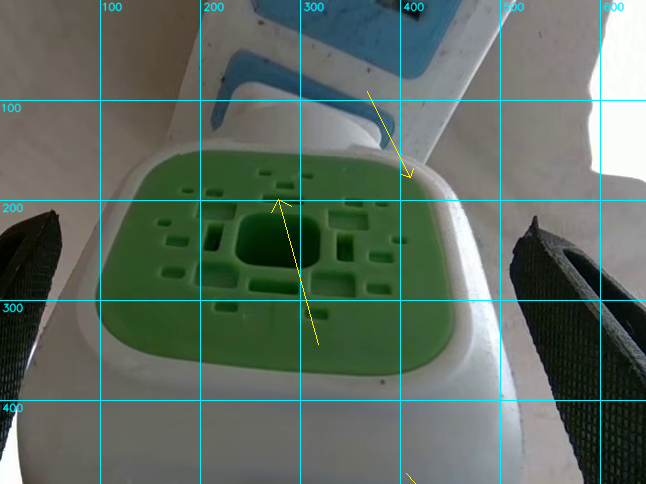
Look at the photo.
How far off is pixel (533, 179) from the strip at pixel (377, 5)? The vector from the strip at pixel (377, 5) to pixel (533, 179) has a length of 5.6 cm.
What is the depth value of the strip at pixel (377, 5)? The depth of the strip at pixel (377, 5) is 11.0 cm.
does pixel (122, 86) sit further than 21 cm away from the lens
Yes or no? no
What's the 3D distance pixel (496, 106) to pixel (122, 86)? Pixel (122, 86) lies at a distance from pixel (496, 106) of about 8.5 cm.
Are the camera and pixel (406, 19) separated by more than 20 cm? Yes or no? no
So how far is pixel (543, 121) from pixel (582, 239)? The segment joining pixel (543, 121) and pixel (582, 239) has a length of 3.0 cm.
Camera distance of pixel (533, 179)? Along the camera's viewing axis, pixel (533, 179) is 14.1 cm out.
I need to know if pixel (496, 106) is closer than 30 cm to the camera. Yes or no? yes
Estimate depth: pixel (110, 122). The camera sees pixel (110, 122) at a depth of 14.5 cm.
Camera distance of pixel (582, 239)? Pixel (582, 239) has a depth from the camera of 14.7 cm.
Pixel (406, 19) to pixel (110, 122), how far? Pixel (406, 19) and pixel (110, 122) are 7.6 cm apart.
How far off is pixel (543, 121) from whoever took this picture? From the lens, pixel (543, 121) is about 13.5 cm away.
